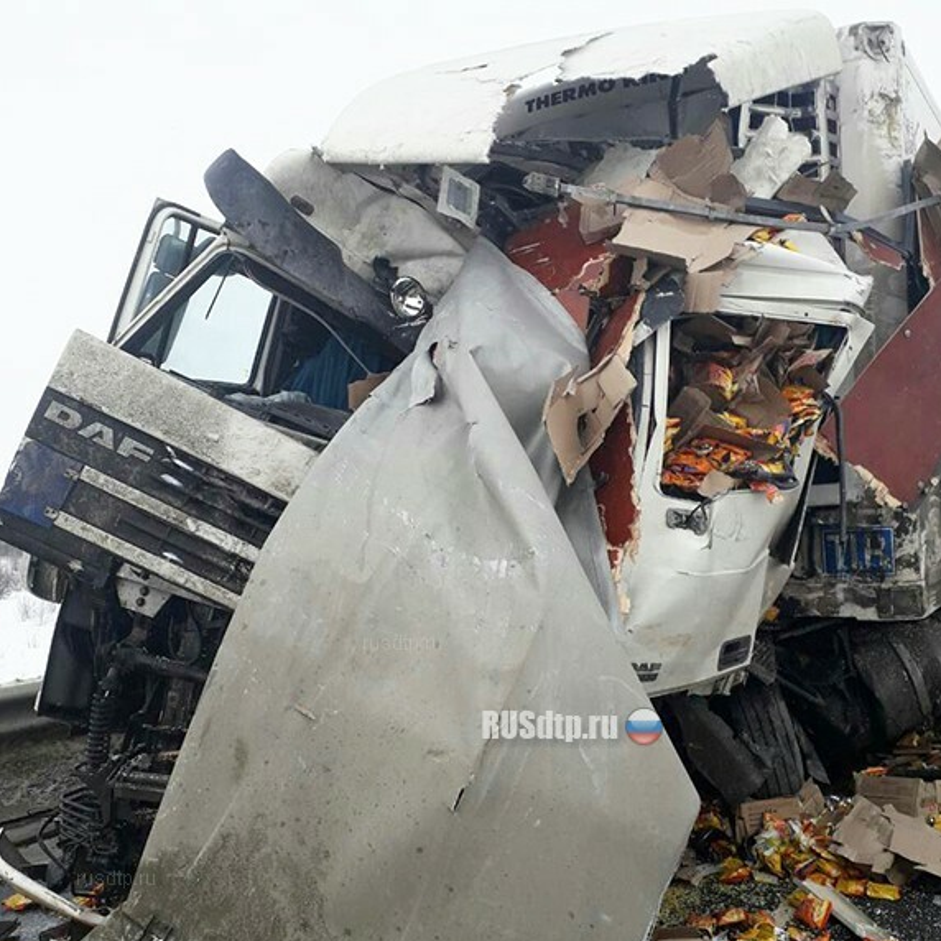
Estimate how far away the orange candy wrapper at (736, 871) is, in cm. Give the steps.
Edge pixels: (717, 874), (752, 874)
Physical size ≈ 12.9 cm
Apparent size = 752 - 717 = 35 px
Focal length ≈ 930 px
Depth = focal length × physical size / apparent size = 930 × 12.9 / 35 = 342.8 cm
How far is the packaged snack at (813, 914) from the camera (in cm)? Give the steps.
Edge pixels: (812, 894), (813, 930)
Physical size ≈ 12.0 cm
Apparent size = √((813 - 812)² + (930 - 894)²) = 36 px
Depth = focal length × physical size / apparent size = 930 × 12.0 / 36 = 310.0 cm
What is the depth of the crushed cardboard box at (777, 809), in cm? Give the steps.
Edge pixels: (733, 826), (823, 795)
Physical size ≈ 38.0 cm
Apparent size = √((823 - 733)² + (826 - 795)²) = 95 px
Depth = focal length × physical size / apparent size = 930 × 38.0 / 95 = 372.0 cm
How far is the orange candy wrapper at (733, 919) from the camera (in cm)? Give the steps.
Edge pixels: (716, 919), (748, 915)
Physical size ≈ 10.7 cm
Apparent size = √((748 - 716)² + (919 - 915)²) = 32 px
Depth = focal length × physical size / apparent size = 930 × 10.7 / 32 = 311.0 cm
